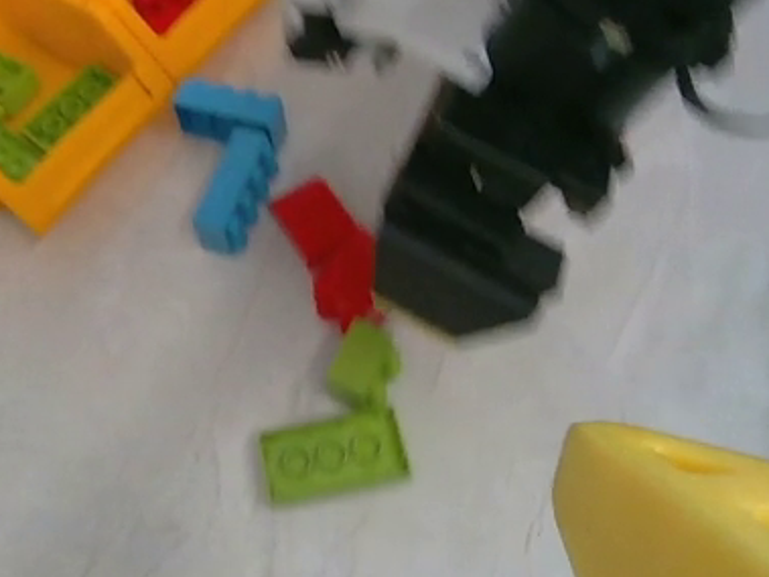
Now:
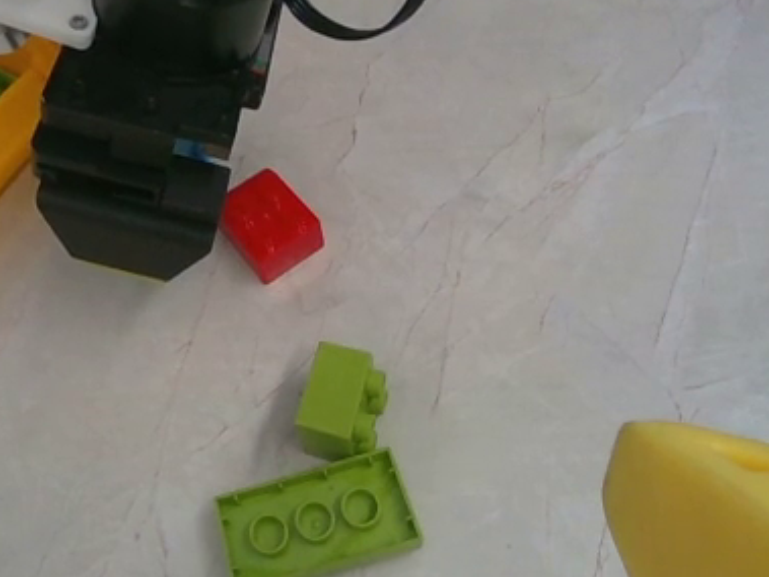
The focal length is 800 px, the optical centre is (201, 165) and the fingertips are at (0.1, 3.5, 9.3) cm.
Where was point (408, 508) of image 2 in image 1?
[403, 453]
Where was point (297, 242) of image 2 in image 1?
[341, 245]
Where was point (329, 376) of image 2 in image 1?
[356, 350]
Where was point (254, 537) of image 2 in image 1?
[287, 463]
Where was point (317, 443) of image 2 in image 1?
[339, 398]
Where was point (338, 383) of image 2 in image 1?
[362, 355]
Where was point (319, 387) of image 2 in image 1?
[347, 356]
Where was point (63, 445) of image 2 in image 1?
[144, 382]
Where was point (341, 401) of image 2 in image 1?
[363, 369]
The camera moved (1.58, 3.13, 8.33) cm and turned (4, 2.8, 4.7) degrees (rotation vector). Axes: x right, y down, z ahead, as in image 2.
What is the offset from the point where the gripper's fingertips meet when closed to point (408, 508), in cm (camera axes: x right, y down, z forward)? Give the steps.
Match in image 1: (403, 453)
Lens distortion: small, but the parallax is too slight for a reliable depth
Estimated depth ≈ 25.9 cm
Right of the camera = (x - centre x) * depth / focal length = (408 - 201) * 25.9 / 800 = 6.7 cm
Down from the camera = (y - centre y) * depth / focal length = (508 - 165) * 25.9 / 800 = 11.1 cm
From the fingertips = (right, down, depth) - fingertips = (6.7, 11.1, 25.9) - (0.1, 3.5, 9.3) = (6.6, 7.6, 16.6) cm
Would the fingertips close on that exact spot? no
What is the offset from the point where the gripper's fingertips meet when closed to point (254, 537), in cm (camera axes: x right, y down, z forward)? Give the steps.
Match in image 1: (287, 463)
Lens distortion: small
Corrected for the turn = (287, 463) rotated by (-4, -2.8, -4.7) degrees = (277, 520)
Shift in x = 277 - 254 = 23 px
Pixels from centre = 277 - 201 = 76 px
Depth = (focal length * move right - pixels from centre * move ahead) / shift = (800 * 1.58 - 76 * 8.33) / 23 = (1264 - 633.08) / 23 = 630.92 / 23 = 27.4 cm
Right of the camera = (x - centre x) * depth / focal length = (254 - 201) * 27.4 / 800 = 1.8 cm
Down from the camera = (y - centre y) * depth / focal length = (537 - 165) * 27.4 / 800 = 12.7 cm
From the fingertips = (right, down, depth) - fingertips = (1.8, 12.7, 27.4) - (0.1, 3.5, 9.3) = (1.7, 9.2, 18.1) cm
Would the fingertips close on that exact spot? no
